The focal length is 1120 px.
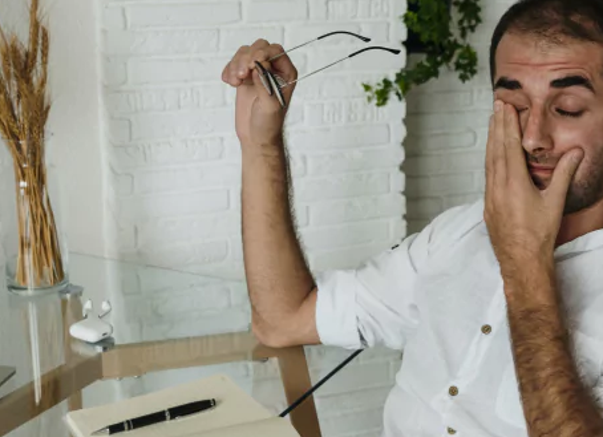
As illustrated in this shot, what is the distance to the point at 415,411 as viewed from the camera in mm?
1500

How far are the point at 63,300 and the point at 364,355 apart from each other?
0.58 metres

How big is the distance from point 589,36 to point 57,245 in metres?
1.01

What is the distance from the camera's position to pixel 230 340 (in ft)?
5.84

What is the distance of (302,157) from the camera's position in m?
2.71

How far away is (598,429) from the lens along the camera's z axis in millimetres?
1214

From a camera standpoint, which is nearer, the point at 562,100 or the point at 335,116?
the point at 562,100

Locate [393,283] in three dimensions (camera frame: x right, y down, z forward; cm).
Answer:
(14, 10, 167)

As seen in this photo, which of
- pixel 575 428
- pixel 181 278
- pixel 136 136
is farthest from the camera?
pixel 136 136

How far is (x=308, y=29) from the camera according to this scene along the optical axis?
262cm

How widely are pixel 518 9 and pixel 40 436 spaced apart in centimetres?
85

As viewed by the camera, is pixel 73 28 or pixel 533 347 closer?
pixel 533 347

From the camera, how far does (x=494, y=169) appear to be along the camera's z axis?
1.42m

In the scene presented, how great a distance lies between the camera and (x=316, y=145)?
2716 mm

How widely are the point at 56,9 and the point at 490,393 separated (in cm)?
134

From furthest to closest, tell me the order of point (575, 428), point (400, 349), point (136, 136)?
point (136, 136) > point (400, 349) > point (575, 428)

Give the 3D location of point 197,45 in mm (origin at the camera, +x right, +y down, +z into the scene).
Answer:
(-229, -380, 2520)

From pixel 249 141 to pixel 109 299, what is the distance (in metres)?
0.42

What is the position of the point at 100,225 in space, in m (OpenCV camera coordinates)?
(-0.45, 0.02, 2.53)

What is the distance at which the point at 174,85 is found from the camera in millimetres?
2514

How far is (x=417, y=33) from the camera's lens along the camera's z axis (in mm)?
3042

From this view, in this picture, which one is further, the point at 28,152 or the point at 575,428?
the point at 28,152

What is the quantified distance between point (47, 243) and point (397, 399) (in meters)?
0.76
